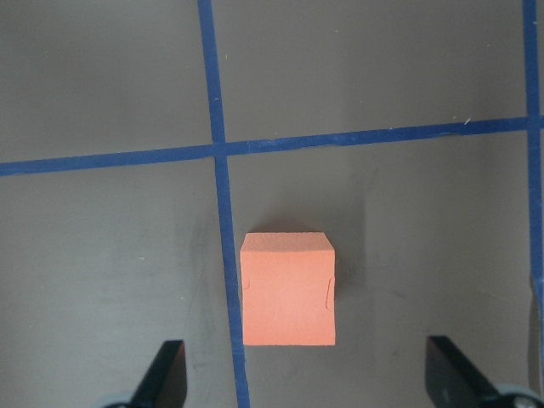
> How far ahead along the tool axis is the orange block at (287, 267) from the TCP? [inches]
3.5 inches
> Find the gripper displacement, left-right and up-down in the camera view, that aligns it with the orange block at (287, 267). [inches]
Left by 0.2 inches; up by 0.4 inches
